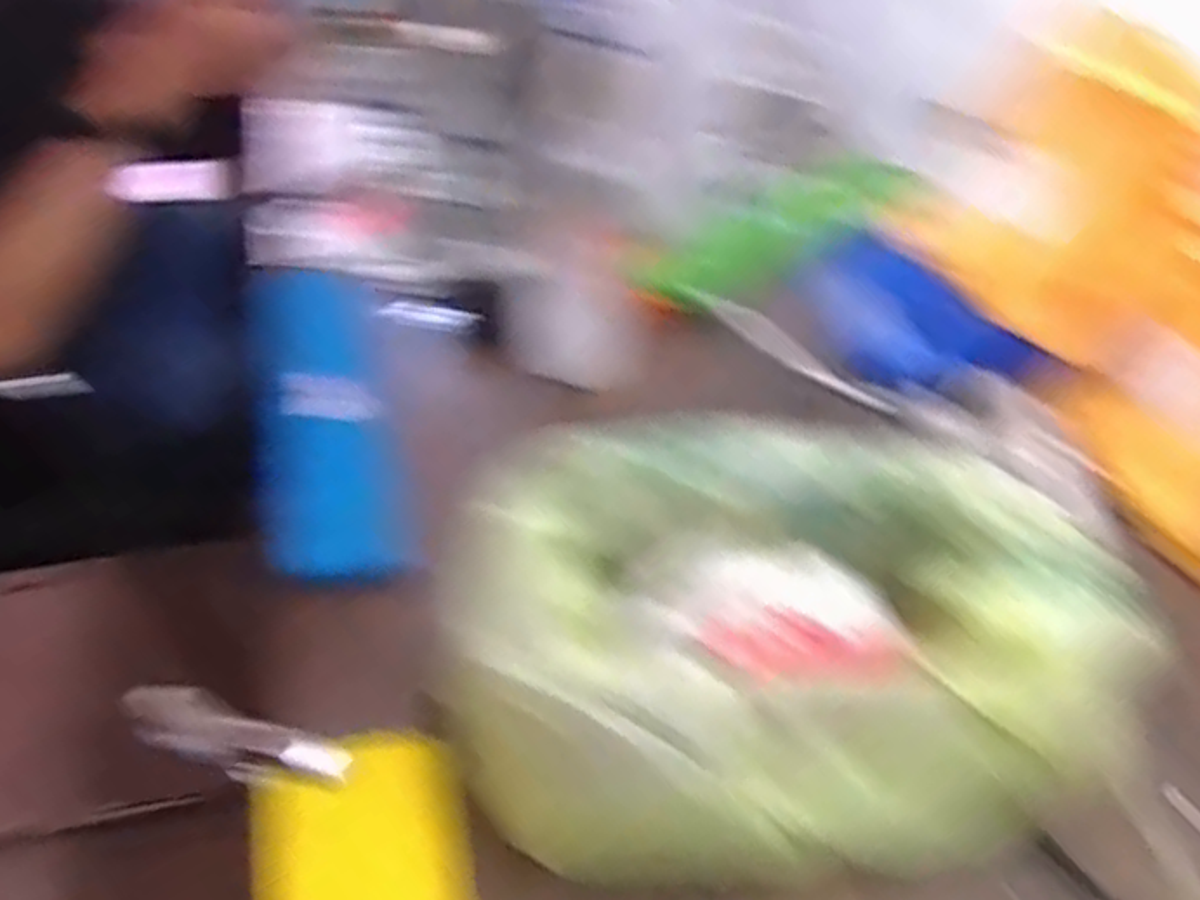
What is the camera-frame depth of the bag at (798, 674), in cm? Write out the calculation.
Opposite edges: (438, 648), (1168, 648)
Physical size across the view ≈ 37.0 cm
Apparent size = 1168 − 438 = 730 px
Focal length ≈ 1110 px
Depth = focal length × physical size ÷ apparent size = 1110 × 37.0 ÷ 730 = 56.3 cm
